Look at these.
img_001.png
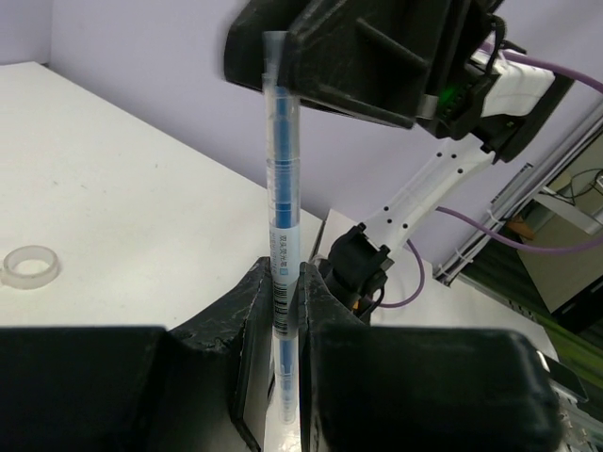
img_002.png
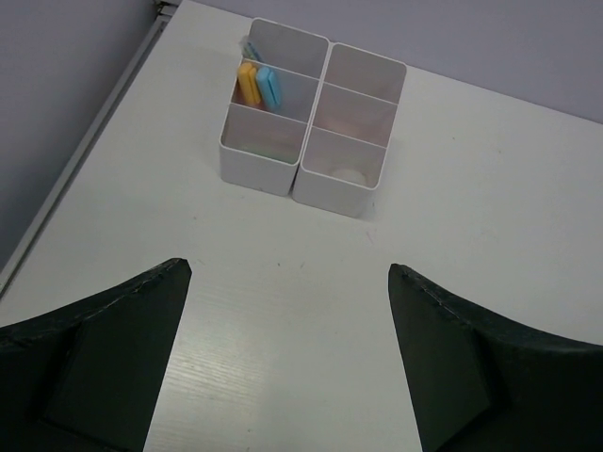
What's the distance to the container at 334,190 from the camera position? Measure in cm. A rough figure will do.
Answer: 44 cm
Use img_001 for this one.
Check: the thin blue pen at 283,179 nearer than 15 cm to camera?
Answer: Yes
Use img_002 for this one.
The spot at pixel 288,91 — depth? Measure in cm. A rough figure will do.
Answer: 45 cm
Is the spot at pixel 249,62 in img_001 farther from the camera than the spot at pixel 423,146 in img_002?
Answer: No
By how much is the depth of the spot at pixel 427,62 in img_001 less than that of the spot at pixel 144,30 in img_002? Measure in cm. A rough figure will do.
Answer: 49 cm
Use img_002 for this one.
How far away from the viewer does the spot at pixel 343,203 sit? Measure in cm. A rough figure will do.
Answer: 46 cm
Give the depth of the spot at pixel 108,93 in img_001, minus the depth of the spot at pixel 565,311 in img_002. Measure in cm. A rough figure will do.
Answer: 33 cm
